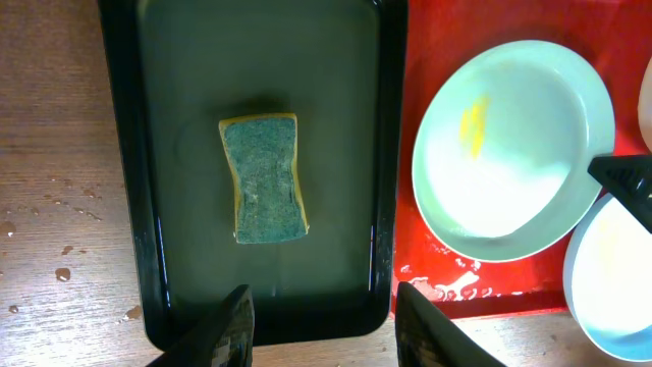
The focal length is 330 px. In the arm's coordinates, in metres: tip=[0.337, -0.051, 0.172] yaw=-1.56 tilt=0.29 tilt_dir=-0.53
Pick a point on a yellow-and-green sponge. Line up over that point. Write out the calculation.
Yellow-and-green sponge: at (263, 178)
Where the gripper would land: (293, 185)
Gap right in the picture ≈ -0.022 m
Gap up in the picture ≈ 0.006 m
Picture right, in the arm's axes = (cos(yaw), sin(yaw)) = (cos(-1.56), sin(-1.56)) = (0.011, -1.000)
Picture up, in the arm's axes = (-sin(yaw), cos(yaw)) = (1.000, 0.011)
Move = gap right · picture right + gap up · picture up = -0.022 · (0.011, -1.000) + 0.006 · (1.000, 0.011) = (0.006, 0.022) m
Goal = tip + move = (0.337, -0.051) + (0.006, 0.022) = (0.343, -0.029) m
Distance to move = √(0.006² + 0.022²) = 0.023 m
Lined up to begin with (within 0.02 m)? 0.023 ≥ 0.02, so no
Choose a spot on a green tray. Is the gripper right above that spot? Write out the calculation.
Green tray: at (153, 204)
Where the gripper would land: (293, 185)
Gap right in the picture ≈ -0.105 m
Gap up in the picture ≈ -0.016 m
Picture right, in the arm's axes = (cos(yaw), sin(yaw)) = (cos(-1.56), sin(-1.56)) = (0.011, -1.000)
Picture up, in the arm's axes = (-sin(yaw), cos(yaw)) = (1.000, 0.011)
Move = gap right · picture right + gap up · picture up = -0.105 · (0.011, -1.000) + (-0.016) · (1.000, 0.011) = (-0.017, 0.105) m
Goal = tip + move = (0.337, -0.051) + (-0.017, 0.105) = (0.320, 0.054) m
Distance to move = √((-0.017)² + 0.105²) = 0.106 m
Lined up (within 0.02 m)? 0.106 ≥ 0.02, so no
